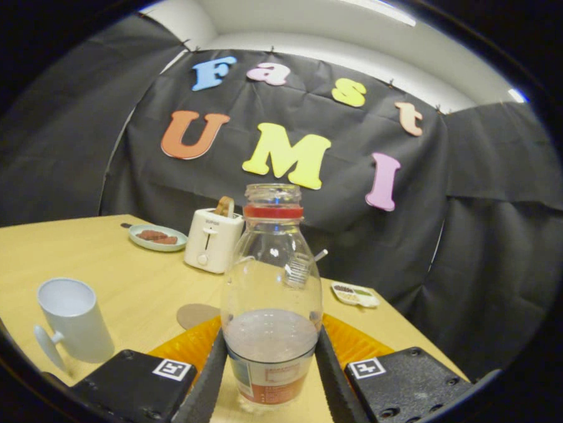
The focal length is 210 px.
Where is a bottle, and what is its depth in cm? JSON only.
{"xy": [271, 314], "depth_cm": 9.7}
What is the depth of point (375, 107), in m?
0.799
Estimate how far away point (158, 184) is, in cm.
85.0
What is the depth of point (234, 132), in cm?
83.0
